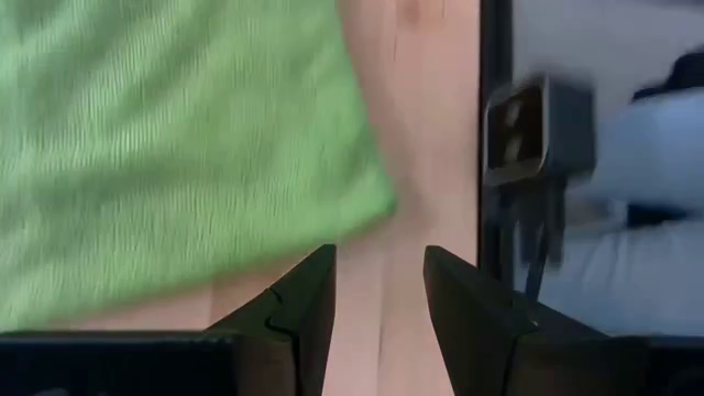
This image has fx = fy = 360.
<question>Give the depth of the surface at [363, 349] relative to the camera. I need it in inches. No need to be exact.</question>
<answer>It's roughly 8 in from the lens.</answer>
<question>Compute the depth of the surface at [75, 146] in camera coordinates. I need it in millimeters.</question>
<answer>Close to 175 mm.</answer>
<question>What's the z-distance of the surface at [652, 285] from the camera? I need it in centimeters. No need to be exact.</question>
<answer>Looks like 45 cm.</answer>
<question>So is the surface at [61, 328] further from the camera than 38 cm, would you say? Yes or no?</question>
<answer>No.</answer>
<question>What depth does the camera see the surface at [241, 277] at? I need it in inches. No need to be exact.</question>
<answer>The surface at [241, 277] sits about 7 in away.</answer>
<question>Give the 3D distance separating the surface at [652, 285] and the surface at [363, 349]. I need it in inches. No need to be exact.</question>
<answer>Close to 18 in.</answer>
